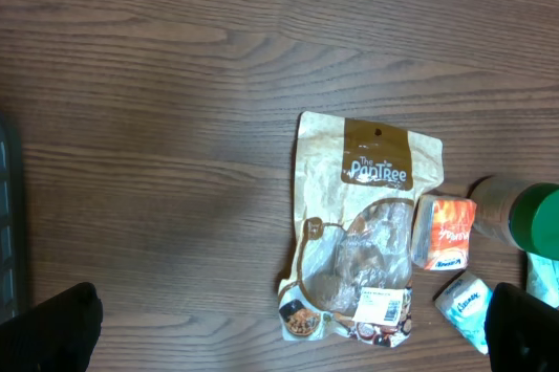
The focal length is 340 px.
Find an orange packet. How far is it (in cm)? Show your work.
Position in the image: (446, 213)
Edge pixels: (436, 270), (447, 197)
Apparent size = √((447 - 436)² + (270 - 197)²) = 74 px
Real size ≈ 7.4 cm
Depth = focal length × real size / apparent size = 340 × 7.4 / 74 = 34.0 cm
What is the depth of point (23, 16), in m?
0.294
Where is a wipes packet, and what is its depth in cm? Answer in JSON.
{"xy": [463, 302], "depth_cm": 35.6}
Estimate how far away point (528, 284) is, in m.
0.378
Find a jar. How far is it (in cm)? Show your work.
Position in the image: (535, 215)
Edge pixels: (527, 251), (540, 183)
Apparent size = √((540 - 527)² + (251 - 183)²) = 69 px
Real size ≈ 6.2 cm
Depth = focal length × real size / apparent size = 340 × 6.2 / 69 = 30.6 cm
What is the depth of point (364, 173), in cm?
32.0
